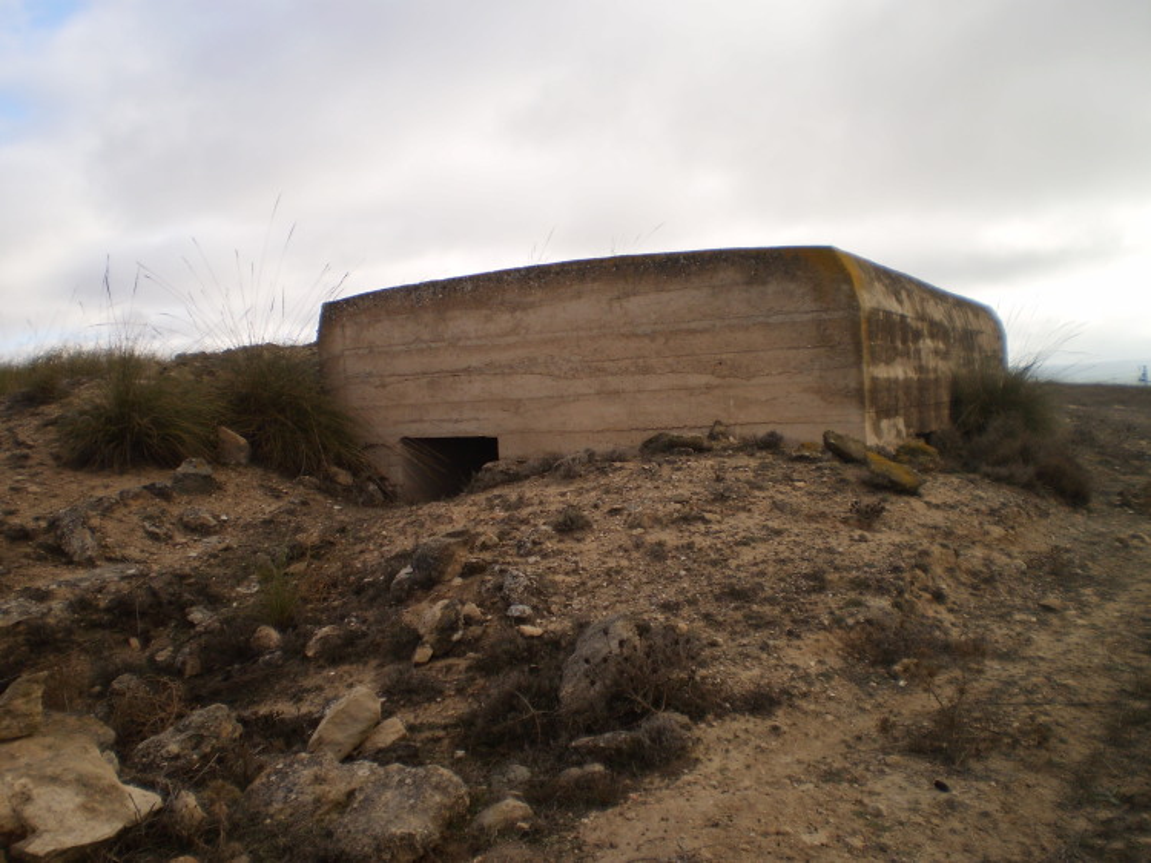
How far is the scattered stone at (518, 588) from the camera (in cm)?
431.2
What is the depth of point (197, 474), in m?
6.215
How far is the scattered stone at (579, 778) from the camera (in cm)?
278.7
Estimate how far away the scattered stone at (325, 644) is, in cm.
421.9
